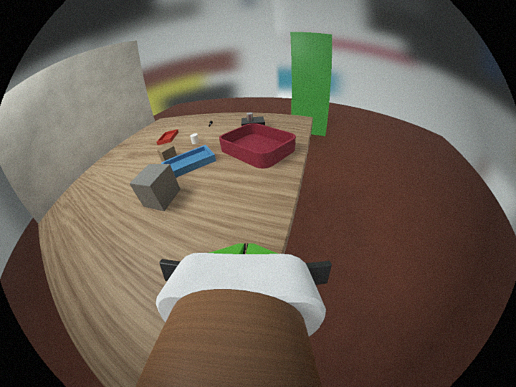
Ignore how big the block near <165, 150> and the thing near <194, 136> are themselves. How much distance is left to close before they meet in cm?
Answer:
approximately 6.2 cm
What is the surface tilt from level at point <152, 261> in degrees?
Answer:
approximately 0°
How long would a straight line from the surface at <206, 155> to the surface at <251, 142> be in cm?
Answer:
approximately 10.6 cm
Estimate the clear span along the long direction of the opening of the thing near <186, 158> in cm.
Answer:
approximately 9.7 cm
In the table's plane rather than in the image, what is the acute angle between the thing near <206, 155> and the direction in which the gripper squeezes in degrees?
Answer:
approximately 32°
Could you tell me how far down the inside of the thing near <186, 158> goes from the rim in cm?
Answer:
approximately 1.0 cm
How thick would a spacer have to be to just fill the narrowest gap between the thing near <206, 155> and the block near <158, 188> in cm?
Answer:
approximately 1.5 cm
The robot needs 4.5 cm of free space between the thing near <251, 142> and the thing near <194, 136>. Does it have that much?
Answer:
yes
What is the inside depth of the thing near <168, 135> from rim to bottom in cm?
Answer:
approximately 1.1 cm
